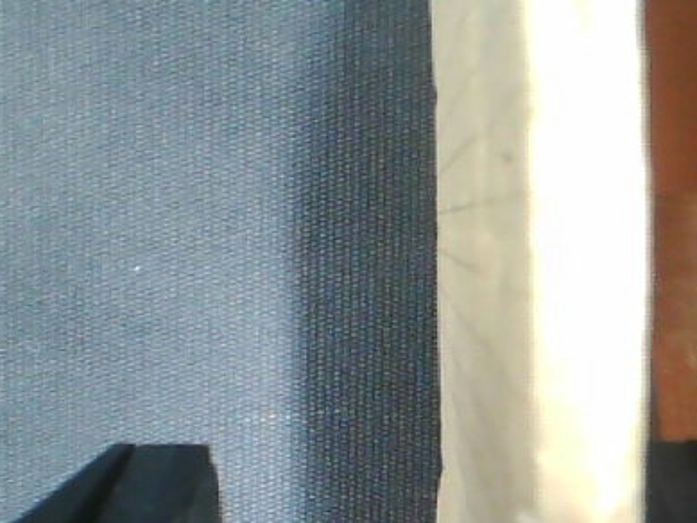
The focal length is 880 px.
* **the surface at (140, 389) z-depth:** 10 inches
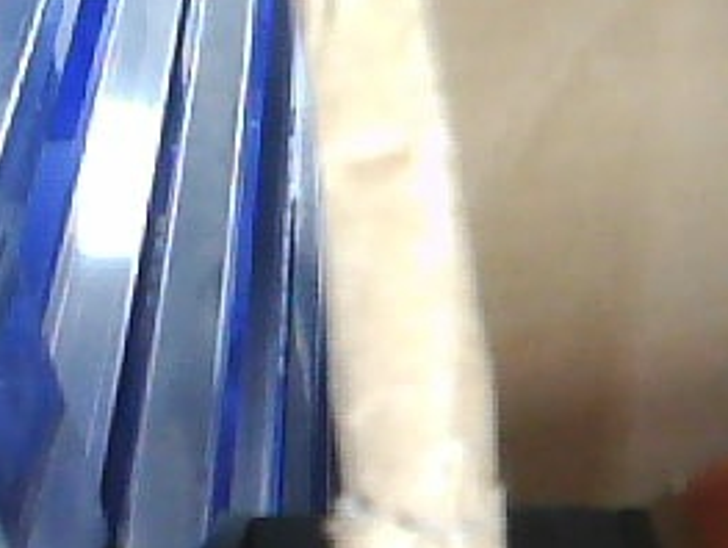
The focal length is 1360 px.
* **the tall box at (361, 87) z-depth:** 3 inches
